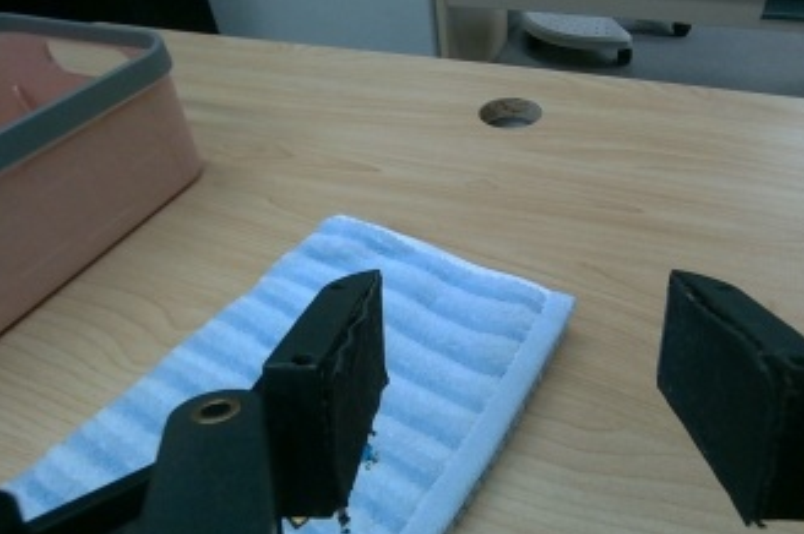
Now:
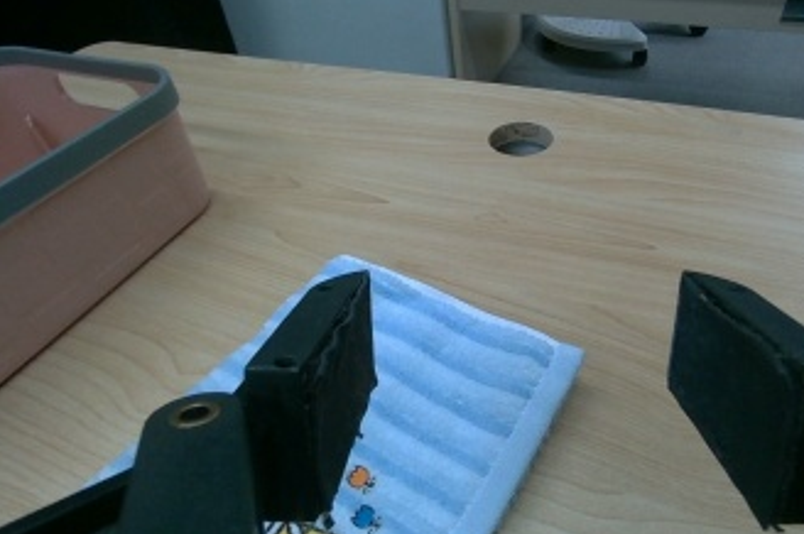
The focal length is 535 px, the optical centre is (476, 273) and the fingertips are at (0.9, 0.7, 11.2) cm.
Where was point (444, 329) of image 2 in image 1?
[438, 281]
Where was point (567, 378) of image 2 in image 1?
[559, 323]
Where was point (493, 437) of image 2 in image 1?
[488, 377]
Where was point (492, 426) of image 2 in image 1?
[486, 368]
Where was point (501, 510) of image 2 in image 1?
[496, 445]
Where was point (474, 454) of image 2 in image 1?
[469, 393]
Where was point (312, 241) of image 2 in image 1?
[305, 206]
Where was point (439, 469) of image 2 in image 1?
[435, 407]
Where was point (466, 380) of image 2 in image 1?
[461, 328]
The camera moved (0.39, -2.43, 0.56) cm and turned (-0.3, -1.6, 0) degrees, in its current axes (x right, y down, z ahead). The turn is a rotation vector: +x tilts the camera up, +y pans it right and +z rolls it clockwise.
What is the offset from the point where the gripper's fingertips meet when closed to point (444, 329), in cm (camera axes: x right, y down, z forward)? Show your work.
In image 1: (438, 281)
Lens distortion: small
Corrected for the turn = (438, 281) rotated by (0.3, 1.6, 0) degrees = (453, 278)
Disparity in y = 278 − 329 = -51 px
Pixels from centre = 278 − 273 = 5 px
Depth = (focal length × move down − pixels from centre × move ahead) / disparity = (535 × (-2.43) − 5 × 0.56) / (-51) = (-1300.05 − 2.8) / (-51) = -1302.85 / (-51) = 25.5 cm
Right of the camera = (x − centre x) × depth / focal length = (444 − 476) × 25.5 / 535 = -1.5 cm
Down from the camera = (y − centre y) × depth / focal length = (329 − 273) × 25.5 / 535 = 2.7 cm
From the fingertips = (right, down, depth) − fingertips = (-1.5, 2.7, 25.5) − (0.9, 0.7, 11.2) = (-2.4, 2.0, 14.3) cm
Between the fingers? no
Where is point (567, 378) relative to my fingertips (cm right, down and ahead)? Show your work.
In image 1: (559, 323)
Lens distortion: small
Corrected for the turn = (559, 323) rotated by (0.3, 1.6, 0) degrees = (574, 320)
Disparity in y = 320 − 378 = -58 px
Pixels from centre = 320 − 273 = 47 px
Depth = (focal length × move down − pixels from centre × move ahead) / disparity = (535 × (-2.43) − 47 × 0.56) / (-58) = (-1300.05 − 26.32) / (-58) = -1326.37 / (-58) = 22.9 cm
Right of the camera = (x − centre x) × depth / focal length = (567 − 476) × 22.9 / 535 = 3.9 cm
Down from the camera = (y − centre y) × depth / focal length = (378 − 273) × 22.9 / 535 = 4.5 cm
From the fingertips = (right, down, depth) − fingertips = (3.9, 4.5, 22.9) − (0.9, 0.7, 11.2) = (3.0, 3.8, 11.7) cm
Between the fingers? no
